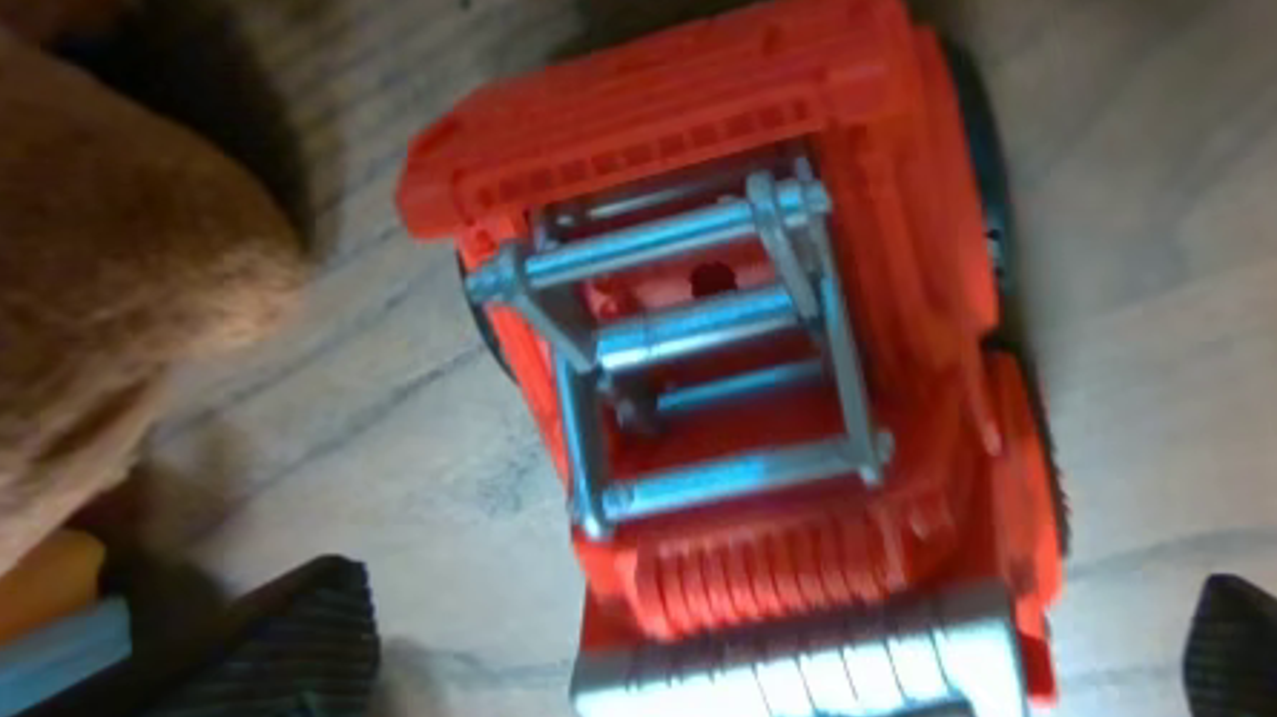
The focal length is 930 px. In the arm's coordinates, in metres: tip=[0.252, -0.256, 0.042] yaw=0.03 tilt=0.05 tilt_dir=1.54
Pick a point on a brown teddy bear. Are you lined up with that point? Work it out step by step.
Brown teddy bear: pixel (76, 248)
Where the gripper would land: (764, 644)
Error right in the picture ≈ -0.073 m
Error up in the picture ≈ 0.037 m
Picture right, in the arm's axes = (cos(yaw), sin(yaw)) = (cos(0.03), sin(0.03)) = (1.000, 0.030)
Picture up, in the arm's axes = (-sin(yaw), cos(yaw)) = (-0.030, 1.000)
Move = error right · picture right + error up · picture up = -0.073 · (1.000, 0.030) + 0.037 · (-0.030, 1.000) = (-0.074, 0.035) m
Target = tip + move = (0.252, -0.256) + (-0.074, 0.035) = (0.178, -0.221) m
Distance to move = √((-0.074)² + 0.035²) = 0.082 m
Lined up (within 0.02 m)? 0.082 ≥ 0.02, so no
